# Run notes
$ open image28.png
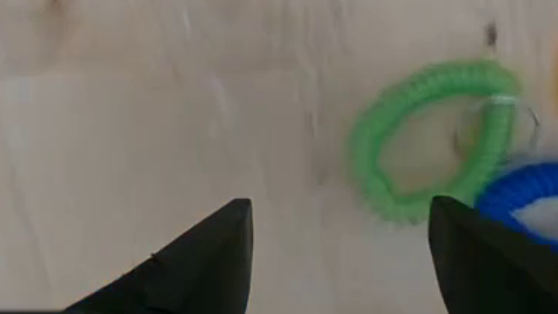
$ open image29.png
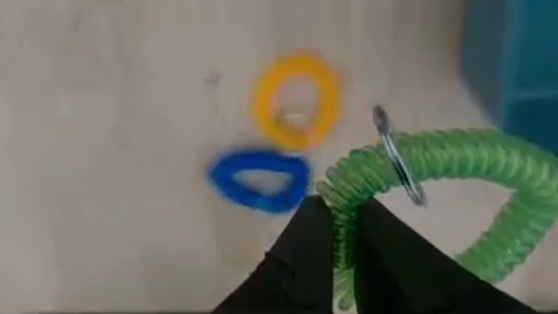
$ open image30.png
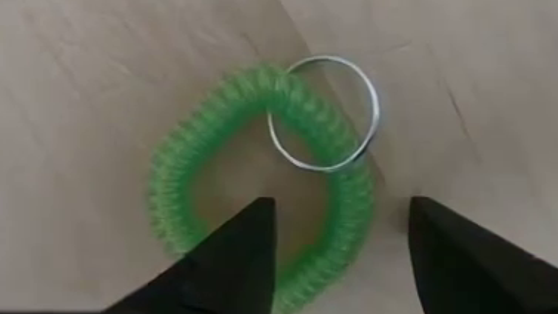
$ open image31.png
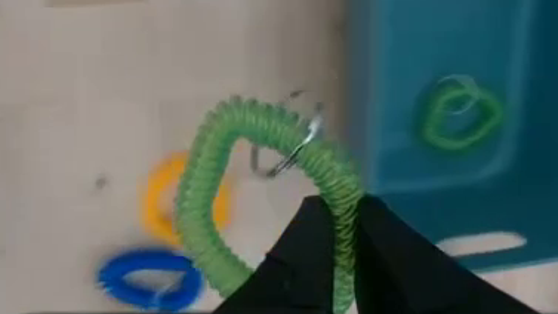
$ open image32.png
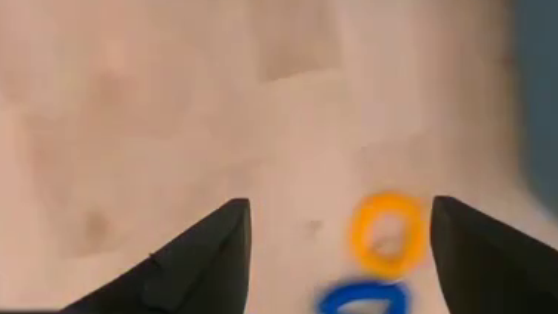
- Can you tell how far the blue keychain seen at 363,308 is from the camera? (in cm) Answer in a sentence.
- Relative to the camera, the blue keychain seen at 363,308 sits at a depth of 30.1 centimetres.
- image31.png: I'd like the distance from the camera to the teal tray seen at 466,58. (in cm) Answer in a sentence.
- Looking through the camera, the teal tray seen at 466,58 is about 27.6 centimetres away.
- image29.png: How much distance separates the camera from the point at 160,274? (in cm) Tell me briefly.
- The depth of the point at 160,274 is 30.2 centimetres.
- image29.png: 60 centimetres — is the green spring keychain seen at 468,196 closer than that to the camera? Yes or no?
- yes
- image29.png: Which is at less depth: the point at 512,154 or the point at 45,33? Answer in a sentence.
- Between the point at 512,154 and the point at 45,33, the one more in the foreground is the point at 512,154.
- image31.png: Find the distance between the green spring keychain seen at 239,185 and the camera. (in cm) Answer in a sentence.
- The camera depth at the green spring keychain seen at 239,185 is 27.4 centimetres.
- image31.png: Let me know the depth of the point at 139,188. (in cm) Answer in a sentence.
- The point at 139,188 appears at a camera distance of 26.3 centimetres.
